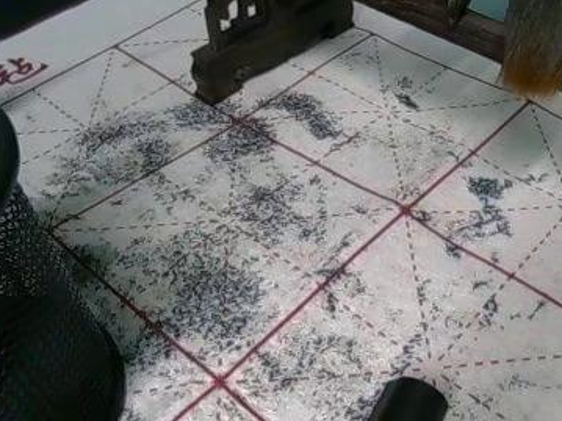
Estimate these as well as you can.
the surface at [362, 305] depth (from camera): 217 mm
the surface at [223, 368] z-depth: 205 mm
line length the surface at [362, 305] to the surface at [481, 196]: 75 mm
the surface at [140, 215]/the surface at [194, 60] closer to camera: The surface at [140, 215]
